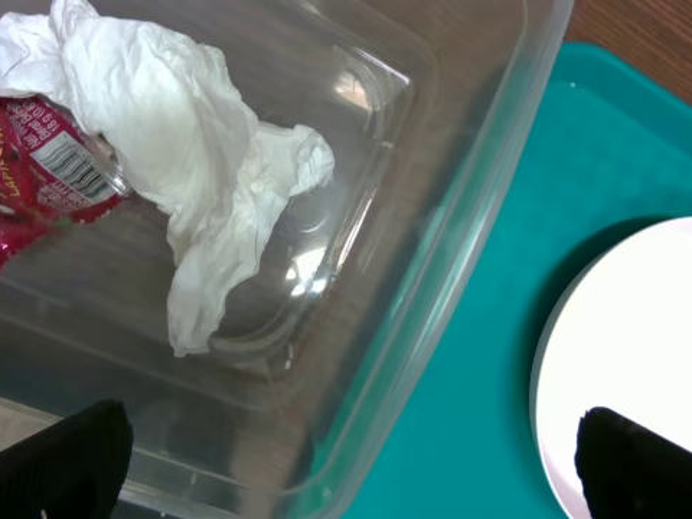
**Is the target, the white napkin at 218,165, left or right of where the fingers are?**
Going by the photo, left.

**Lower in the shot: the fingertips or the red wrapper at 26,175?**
The fingertips are lower in the shot.

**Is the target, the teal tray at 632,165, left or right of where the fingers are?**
Going by the photo, right.

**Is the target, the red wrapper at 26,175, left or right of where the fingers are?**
Going by the photo, left.

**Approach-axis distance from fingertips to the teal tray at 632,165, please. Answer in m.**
That'd be 0.185 meters.

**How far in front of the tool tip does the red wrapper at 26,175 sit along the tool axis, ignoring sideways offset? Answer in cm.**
9.8 centimeters.

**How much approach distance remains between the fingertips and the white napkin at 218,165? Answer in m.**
About 0.099 meters, forward only.

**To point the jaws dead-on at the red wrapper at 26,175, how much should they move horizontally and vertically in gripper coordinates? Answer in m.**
Move 0.122 meters to the left and 0.025 meters up.

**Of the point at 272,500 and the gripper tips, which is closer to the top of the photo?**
The gripper tips are closer to the top edge than the point at 272,500.

